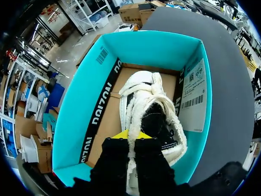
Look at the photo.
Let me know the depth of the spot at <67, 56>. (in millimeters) around 2026mm
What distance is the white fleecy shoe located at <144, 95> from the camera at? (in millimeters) around 126mm
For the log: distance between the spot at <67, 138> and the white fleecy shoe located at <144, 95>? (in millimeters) around 170mm
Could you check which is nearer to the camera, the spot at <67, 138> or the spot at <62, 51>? the spot at <67, 138>
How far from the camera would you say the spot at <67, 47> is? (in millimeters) around 2288mm
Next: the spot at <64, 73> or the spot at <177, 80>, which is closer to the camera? the spot at <177, 80>
